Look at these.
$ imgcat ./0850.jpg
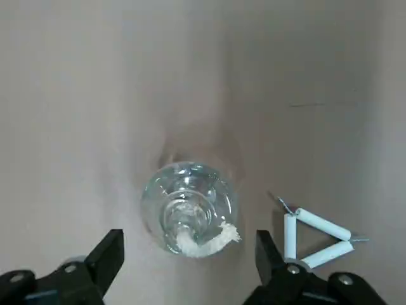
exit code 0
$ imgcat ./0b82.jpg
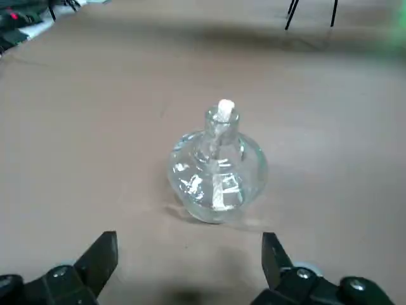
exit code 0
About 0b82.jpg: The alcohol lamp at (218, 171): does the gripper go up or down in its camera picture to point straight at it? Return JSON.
{"value": "up"}
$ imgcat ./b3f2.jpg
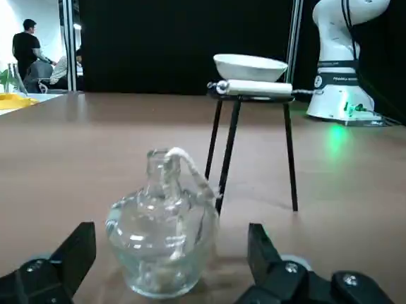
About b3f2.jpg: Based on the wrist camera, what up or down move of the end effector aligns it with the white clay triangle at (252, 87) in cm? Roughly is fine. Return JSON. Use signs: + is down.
{"down_cm": -8}
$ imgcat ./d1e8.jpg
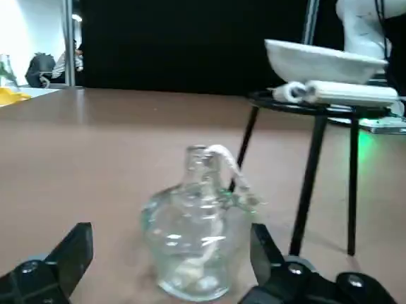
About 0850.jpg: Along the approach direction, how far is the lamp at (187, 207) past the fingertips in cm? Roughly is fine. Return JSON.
{"value_cm": 5}
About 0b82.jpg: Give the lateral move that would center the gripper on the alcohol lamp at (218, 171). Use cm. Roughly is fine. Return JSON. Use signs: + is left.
{"left_cm": -2}
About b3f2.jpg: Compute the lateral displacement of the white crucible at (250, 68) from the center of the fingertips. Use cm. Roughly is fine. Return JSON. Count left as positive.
{"left_cm": -6}
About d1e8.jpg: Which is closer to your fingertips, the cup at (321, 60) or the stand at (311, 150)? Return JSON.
{"value": "stand"}
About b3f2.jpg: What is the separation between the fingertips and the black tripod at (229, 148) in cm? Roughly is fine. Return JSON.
{"value_cm": 10}
